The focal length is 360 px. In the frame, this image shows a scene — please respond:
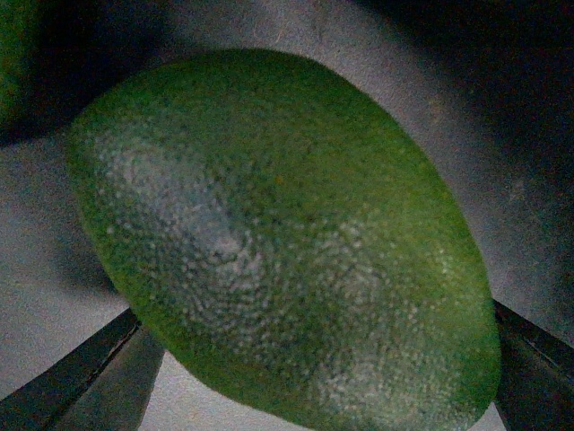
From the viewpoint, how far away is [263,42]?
8.2 centimetres

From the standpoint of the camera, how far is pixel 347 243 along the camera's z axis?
55mm

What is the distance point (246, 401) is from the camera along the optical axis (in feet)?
0.211

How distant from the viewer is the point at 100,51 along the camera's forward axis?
7.8 cm

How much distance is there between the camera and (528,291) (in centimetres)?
12.0

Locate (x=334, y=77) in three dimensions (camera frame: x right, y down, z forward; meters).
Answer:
(0.008, -0.024, 0.060)

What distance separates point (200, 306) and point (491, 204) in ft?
0.298

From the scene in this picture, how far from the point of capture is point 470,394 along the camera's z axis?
0.066 meters

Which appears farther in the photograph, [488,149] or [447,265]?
[488,149]

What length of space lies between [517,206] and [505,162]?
1.6 cm

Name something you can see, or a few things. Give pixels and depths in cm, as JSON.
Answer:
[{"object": "avocado", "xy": [287, 243], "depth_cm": 5.4}]

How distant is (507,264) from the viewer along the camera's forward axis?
114 millimetres

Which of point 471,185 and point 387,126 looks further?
point 471,185

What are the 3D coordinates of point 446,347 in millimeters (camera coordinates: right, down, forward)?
(28, 22, 62)

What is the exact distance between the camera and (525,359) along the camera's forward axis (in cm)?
7.7

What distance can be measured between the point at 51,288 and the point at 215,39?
0.247ft

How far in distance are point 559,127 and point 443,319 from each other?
78 mm

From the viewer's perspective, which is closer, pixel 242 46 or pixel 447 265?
pixel 447 265
